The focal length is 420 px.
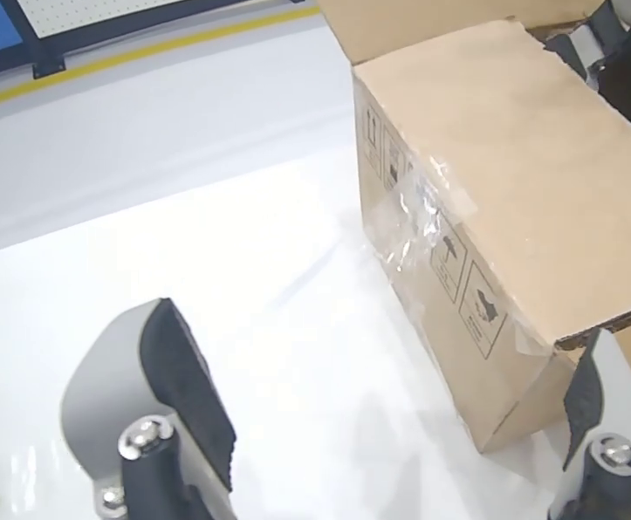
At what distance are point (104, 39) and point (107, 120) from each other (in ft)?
1.96

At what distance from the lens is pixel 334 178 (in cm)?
47.1

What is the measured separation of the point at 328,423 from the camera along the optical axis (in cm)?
30.4

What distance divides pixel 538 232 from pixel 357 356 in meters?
0.19

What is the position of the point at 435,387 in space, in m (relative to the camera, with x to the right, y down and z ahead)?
(0.092, 0.099, 0.307)

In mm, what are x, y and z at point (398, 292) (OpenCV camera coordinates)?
(70, 27, 350)

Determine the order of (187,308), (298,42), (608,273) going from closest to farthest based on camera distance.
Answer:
1. (608,273)
2. (187,308)
3. (298,42)

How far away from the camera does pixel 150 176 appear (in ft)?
4.96

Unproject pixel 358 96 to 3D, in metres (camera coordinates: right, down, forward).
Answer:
(0.029, -0.108, 0.287)

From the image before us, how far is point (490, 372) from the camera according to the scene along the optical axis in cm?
20.8

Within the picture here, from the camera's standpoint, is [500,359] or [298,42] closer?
[500,359]

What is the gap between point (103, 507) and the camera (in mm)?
79

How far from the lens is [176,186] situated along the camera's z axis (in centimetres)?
146.7

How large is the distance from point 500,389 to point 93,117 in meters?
1.94

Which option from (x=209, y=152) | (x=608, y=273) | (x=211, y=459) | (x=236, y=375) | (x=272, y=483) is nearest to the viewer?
(x=211, y=459)

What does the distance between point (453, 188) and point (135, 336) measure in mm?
165

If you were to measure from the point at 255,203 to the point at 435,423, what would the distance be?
29.1 centimetres

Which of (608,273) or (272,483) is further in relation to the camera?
(272,483)

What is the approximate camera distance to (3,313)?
0.41m

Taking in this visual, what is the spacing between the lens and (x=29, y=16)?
1950 millimetres

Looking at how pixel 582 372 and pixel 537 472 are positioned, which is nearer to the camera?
pixel 582 372

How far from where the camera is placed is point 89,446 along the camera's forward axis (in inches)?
3.23

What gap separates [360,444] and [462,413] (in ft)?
0.25
